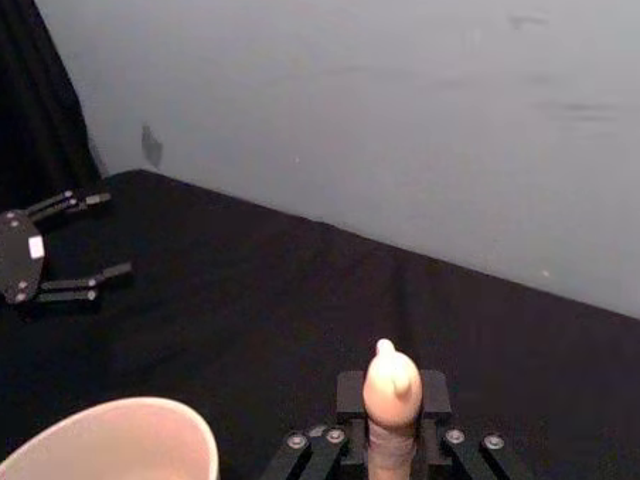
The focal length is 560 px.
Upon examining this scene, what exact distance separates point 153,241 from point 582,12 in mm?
517

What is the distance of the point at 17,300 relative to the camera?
14.50 inches

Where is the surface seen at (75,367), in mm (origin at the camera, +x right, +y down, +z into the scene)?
(-205, 107, 493)

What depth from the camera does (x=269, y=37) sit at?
1.803ft

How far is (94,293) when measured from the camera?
37.7 cm

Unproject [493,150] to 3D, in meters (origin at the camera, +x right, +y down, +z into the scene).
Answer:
(0.137, -0.071, 0.429)

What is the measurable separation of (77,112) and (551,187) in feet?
2.730

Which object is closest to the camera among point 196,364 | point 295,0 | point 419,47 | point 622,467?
point 622,467

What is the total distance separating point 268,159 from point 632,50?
418 millimetres

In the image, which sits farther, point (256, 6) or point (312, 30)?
point (256, 6)

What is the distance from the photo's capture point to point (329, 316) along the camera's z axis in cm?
47.9

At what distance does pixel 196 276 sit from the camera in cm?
58.3

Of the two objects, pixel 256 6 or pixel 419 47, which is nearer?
pixel 419 47

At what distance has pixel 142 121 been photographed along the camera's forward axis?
2.738ft

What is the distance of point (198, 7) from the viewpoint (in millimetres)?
606

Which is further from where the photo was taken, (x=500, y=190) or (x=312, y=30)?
(x=312, y=30)

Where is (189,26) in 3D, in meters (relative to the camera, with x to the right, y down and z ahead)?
(-0.149, -0.244, 0.636)

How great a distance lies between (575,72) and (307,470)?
1.077 ft

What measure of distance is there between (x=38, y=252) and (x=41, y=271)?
16 mm

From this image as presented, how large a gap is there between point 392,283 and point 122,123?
58.2 cm

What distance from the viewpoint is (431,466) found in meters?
0.132

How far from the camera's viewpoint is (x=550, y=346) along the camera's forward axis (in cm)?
39.4

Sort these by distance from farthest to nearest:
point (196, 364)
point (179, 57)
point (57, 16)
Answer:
1. point (57, 16)
2. point (179, 57)
3. point (196, 364)
